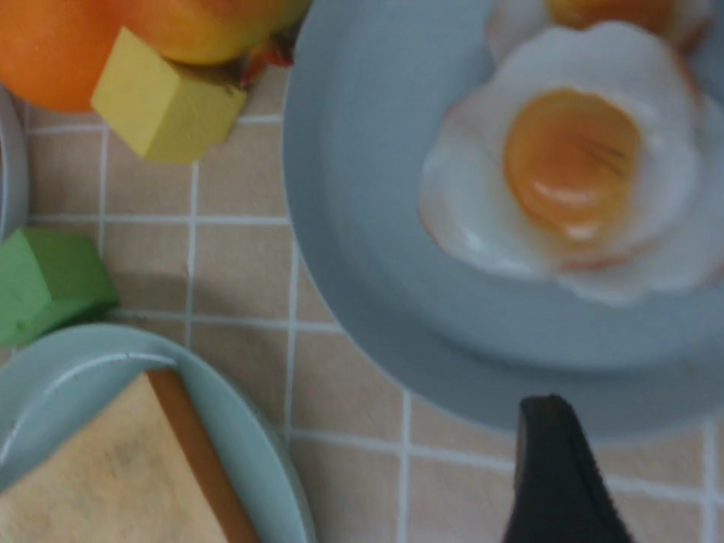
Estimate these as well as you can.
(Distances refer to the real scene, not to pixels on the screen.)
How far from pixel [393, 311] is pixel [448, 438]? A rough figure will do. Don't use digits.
five centimetres
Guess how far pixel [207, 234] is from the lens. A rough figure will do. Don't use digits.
thirty centimetres
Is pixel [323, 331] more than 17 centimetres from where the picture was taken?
yes
